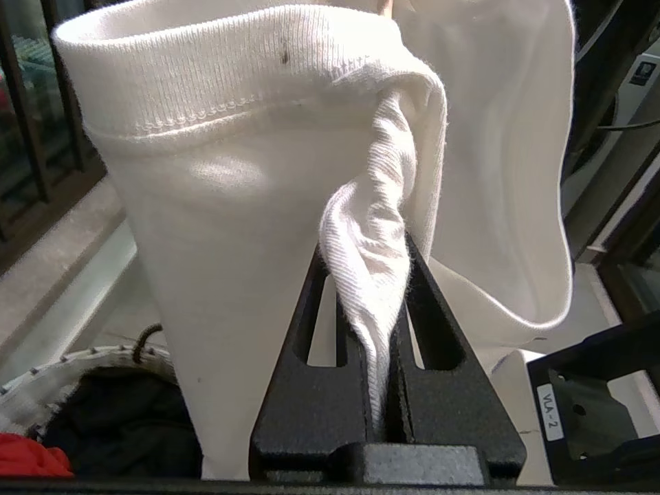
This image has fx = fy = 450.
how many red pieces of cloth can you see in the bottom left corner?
just one

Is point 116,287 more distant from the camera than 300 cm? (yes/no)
no

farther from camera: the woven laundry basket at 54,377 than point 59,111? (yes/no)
no

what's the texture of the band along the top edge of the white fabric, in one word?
ribbed

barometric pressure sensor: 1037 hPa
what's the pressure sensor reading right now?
1037 hPa

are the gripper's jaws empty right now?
no, they're pinching a twisted bit of white fabric.

